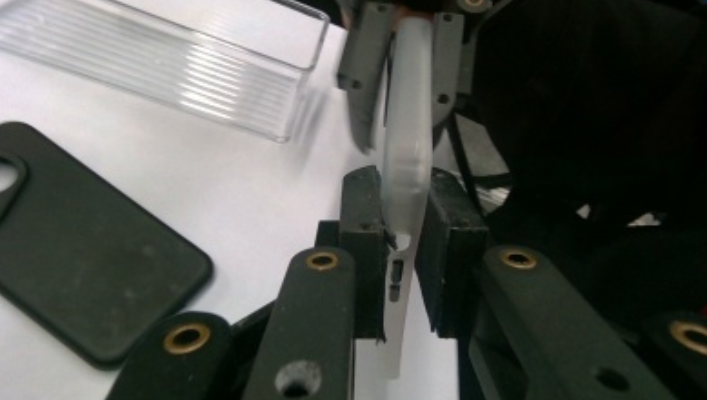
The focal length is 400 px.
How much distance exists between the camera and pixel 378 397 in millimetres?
230

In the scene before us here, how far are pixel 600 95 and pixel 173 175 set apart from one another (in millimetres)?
304

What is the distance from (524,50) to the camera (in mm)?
248

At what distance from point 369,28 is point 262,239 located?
184 mm

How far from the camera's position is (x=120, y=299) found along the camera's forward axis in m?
0.206

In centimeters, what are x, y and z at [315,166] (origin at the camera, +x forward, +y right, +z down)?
(32.6, -3.1, -2.8)

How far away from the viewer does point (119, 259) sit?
218 mm

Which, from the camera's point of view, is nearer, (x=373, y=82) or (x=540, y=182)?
(x=373, y=82)

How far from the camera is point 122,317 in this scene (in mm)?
201

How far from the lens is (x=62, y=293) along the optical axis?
0.198 meters

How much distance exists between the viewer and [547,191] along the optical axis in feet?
1.116

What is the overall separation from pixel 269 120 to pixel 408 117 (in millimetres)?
271

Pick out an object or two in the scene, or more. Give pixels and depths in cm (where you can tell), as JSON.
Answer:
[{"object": "ribbed clear tray", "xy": [151, 53]}, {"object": "black case", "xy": [69, 257], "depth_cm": 20.9}]

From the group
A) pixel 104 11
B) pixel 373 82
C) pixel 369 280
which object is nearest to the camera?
pixel 369 280

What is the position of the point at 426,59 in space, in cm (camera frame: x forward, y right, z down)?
(9.5, 1.8, -3.4)

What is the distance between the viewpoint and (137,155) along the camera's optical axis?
0.273 m

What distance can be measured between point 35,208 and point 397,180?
23.0 centimetres

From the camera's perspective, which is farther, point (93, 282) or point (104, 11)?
point (104, 11)
